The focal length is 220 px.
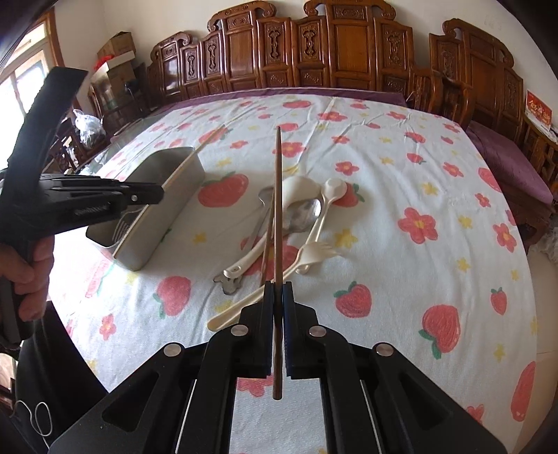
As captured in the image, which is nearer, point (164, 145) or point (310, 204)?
point (310, 204)

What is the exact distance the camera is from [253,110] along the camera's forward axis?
52.2 centimetres

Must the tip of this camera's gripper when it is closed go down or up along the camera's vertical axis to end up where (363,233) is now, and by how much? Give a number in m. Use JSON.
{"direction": "up", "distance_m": 0.039}

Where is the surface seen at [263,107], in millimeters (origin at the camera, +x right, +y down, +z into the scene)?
(-41, -358, 526)

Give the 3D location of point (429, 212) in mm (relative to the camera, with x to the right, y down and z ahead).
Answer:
(197, -30, 228)

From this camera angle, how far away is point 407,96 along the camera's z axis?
0.804 meters

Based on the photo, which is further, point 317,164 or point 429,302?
point 317,164

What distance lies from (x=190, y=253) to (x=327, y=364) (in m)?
0.220

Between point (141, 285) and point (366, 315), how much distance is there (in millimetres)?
253

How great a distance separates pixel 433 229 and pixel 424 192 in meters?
0.072

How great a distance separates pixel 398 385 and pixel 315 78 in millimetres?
1356

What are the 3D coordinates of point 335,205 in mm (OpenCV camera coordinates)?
(71, -38, 257)

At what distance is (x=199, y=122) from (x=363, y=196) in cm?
52.5

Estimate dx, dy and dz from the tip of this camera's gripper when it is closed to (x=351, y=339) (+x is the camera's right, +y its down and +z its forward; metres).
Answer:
(0.061, 0.052, 0.030)

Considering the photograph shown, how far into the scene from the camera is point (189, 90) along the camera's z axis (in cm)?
131.8

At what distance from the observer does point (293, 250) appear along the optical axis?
0.738 feet

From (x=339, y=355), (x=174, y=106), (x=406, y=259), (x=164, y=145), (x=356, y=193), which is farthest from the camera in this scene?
(x=174, y=106)

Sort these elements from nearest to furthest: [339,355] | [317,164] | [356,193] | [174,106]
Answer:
[339,355]
[356,193]
[317,164]
[174,106]

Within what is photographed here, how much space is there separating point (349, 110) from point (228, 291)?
0.505 m

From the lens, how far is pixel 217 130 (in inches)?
18.01

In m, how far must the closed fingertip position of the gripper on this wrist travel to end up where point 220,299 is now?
0.096

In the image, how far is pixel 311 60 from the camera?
920mm

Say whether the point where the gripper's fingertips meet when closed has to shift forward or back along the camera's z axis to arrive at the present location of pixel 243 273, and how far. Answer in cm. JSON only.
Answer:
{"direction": "forward", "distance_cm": 8.7}

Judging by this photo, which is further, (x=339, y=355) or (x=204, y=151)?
(x=204, y=151)

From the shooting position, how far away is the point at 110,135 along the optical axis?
1256mm

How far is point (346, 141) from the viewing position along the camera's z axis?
0.351m

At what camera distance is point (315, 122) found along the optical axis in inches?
16.56
